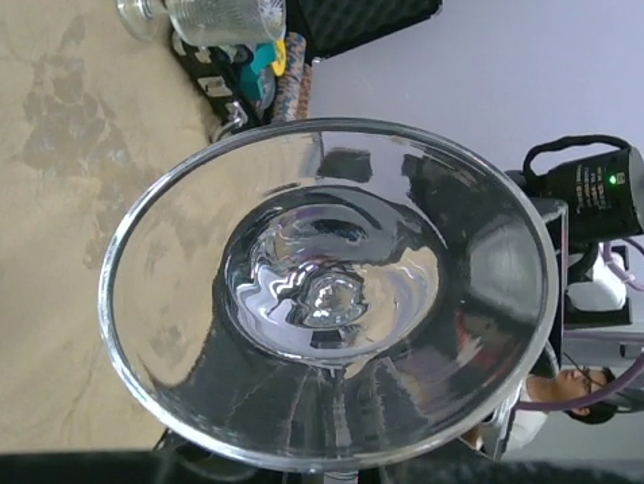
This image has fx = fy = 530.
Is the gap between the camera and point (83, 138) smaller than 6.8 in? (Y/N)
N.
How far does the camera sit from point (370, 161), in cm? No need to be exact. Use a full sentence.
The camera sees point (370, 161) at a depth of 11 cm.
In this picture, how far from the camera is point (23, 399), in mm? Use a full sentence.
The z-distance from the camera to point (23, 399) is 331 mm.
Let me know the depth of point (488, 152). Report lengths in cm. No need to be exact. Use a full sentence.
Relative to the camera, point (488, 152) sits at a depth of 89 cm.
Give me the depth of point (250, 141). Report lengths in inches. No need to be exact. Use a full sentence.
The distance from the camera to point (250, 141) is 4 in.
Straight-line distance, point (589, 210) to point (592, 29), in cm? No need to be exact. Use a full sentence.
The distance of point (589, 210) from point (592, 29) is about 59 cm.
